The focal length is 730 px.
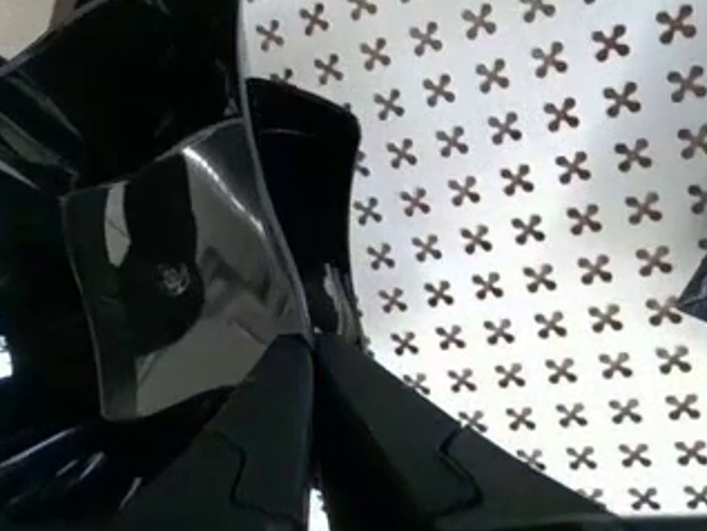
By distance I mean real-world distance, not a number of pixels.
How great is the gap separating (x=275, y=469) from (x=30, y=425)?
0.094 metres

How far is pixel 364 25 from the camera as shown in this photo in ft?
0.519

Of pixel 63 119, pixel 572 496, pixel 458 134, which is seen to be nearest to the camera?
pixel 572 496

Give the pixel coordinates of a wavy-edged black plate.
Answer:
(85, 277)

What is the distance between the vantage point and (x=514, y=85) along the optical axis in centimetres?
15.4

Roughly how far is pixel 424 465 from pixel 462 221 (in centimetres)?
10.2

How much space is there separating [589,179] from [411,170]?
0.037 metres

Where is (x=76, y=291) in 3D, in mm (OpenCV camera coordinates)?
(-58, 5, 146)

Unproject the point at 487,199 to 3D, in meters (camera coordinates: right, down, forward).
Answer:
(0.029, -0.014, 0.163)

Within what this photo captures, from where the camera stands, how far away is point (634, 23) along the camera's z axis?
5.68 inches

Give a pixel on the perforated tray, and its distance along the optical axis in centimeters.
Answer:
[551, 188], 15.9 centimeters

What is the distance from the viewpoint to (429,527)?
0.206 feet

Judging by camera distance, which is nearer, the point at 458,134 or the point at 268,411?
the point at 268,411

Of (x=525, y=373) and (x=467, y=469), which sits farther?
(x=525, y=373)

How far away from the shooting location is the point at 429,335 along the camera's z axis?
0.586ft

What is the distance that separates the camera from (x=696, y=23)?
0.142m

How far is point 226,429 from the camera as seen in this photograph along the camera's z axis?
0.245 ft

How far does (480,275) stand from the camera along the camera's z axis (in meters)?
0.170
